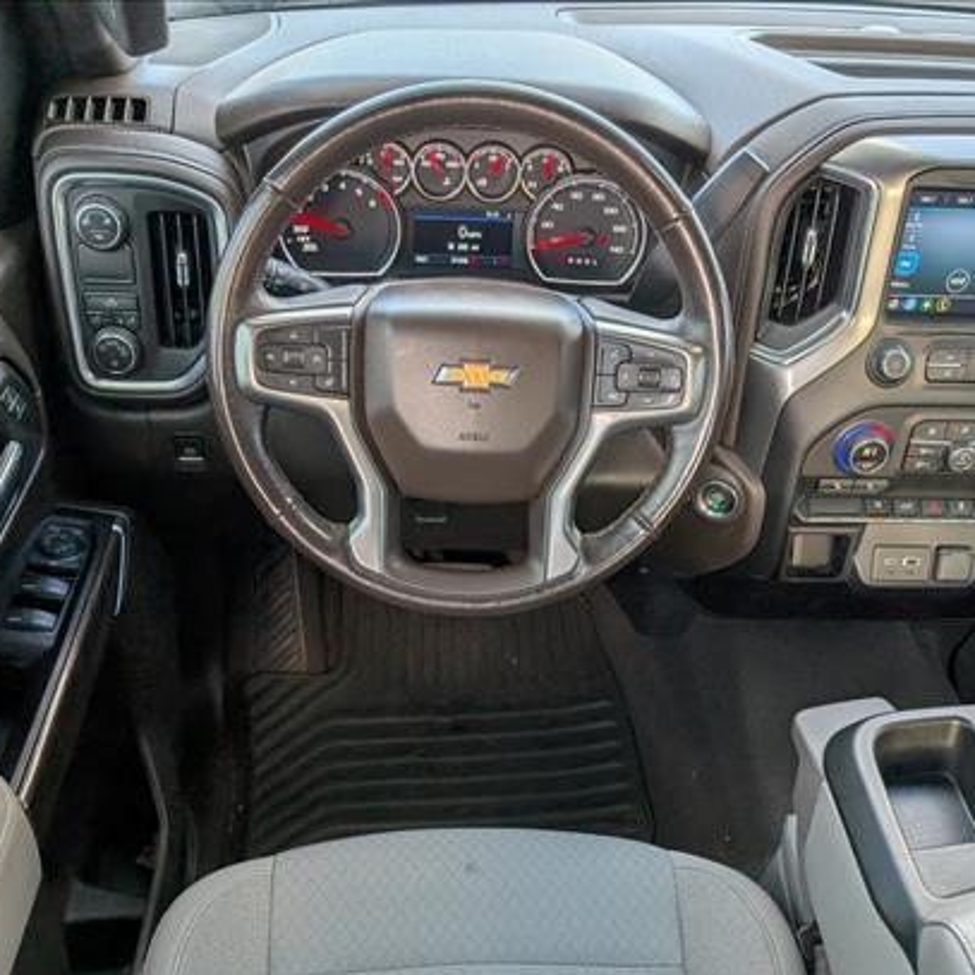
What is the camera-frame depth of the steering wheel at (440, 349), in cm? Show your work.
Opposite edges: (470, 84), (470, 614)
Real span across the view: about 39.8 cm
Apparent span = 614 - 84 = 530 px
Focal length: about 1060 px
Depth = focal length * real span / apparent span = 1060 * 39.8 / 530 = 79.6 cm
